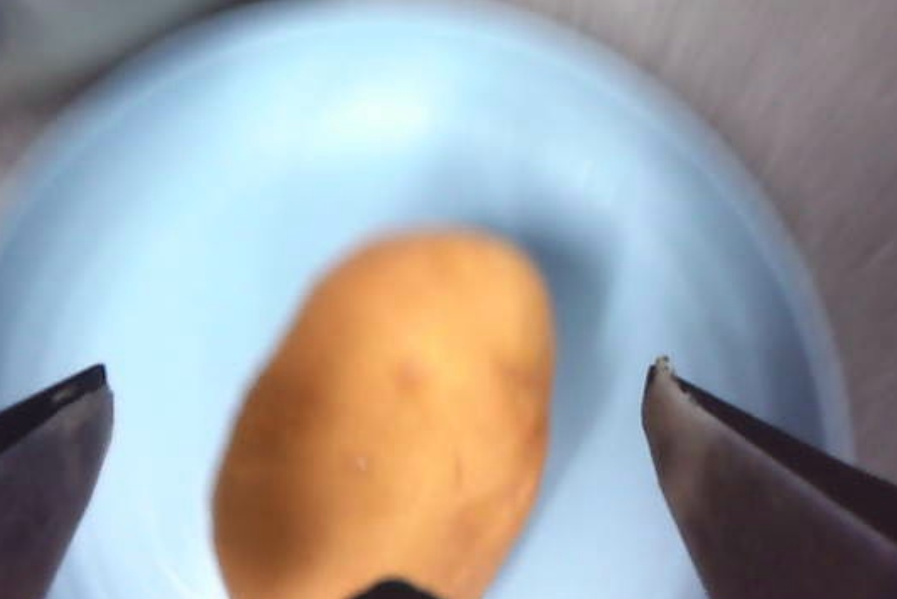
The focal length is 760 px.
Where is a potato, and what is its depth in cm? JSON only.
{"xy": [393, 427], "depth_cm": 13.0}
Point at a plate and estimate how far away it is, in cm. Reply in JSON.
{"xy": [334, 140], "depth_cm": 19.8}
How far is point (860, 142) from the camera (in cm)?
18.9
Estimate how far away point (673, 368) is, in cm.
17.9
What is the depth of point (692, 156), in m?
0.173
